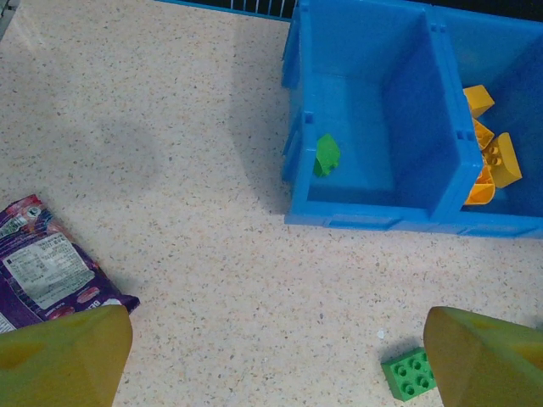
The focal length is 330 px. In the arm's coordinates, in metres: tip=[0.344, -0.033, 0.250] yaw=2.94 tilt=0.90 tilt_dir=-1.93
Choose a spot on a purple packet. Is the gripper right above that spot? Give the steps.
Purple packet: at (47, 268)
Going straight down, the gripper lands at: (230, 340)
Offset right in the image ≈ -0.165 m
Offset up in the image ≈ 0.056 m
Image right, in the arm's axes = (cos(yaw), sin(yaw)) = (cos(2.94), sin(2.94)) = (-0.980, 0.200)
Image up, in the arm's axes = (-sin(yaw), cos(yaw)) = (-0.200, -0.980)
Move = offset right × image right + offset up × image up = -0.165 × (-0.980, 0.200) + 0.056 × (-0.200, -0.980) = (0.151, -0.088) m
New position = tip + move = (0.344, -0.033) + (0.151, -0.088) = (0.495, -0.121) m
Length of the move = √(0.151² + (-0.088)²) = 0.175 m
Lined up (within 0.02 m)? 0.175 ≥ 0.02, so no
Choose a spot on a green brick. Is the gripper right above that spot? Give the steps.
Green brick: at (410, 374)
Going straight down, the gripper lands at: (230, 340)
Offset right in the image ≈ 0.166 m
Offset up in the image ≈ -0.028 m
Image right, in the arm's axes = (cos(yaw), sin(yaw)) = (cos(2.94), sin(2.94)) = (-0.980, 0.200)
Image up, in the arm's axes = (-sin(yaw), cos(yaw)) = (-0.200, -0.980)
Move = offset right × image right + offset up × image up = 0.166 × (-0.980, 0.200) + (-0.028) × (-0.200, -0.980) = (-0.157, 0.061) m
New position = tip + move = (0.344, -0.033) + (-0.157, 0.061) = (0.187, 0.028) m
Length of the move = √((-0.157)² + 0.061²) = 0.168 m
Lined up (within 0.02 m)? 0.168 ≥ 0.02, so no
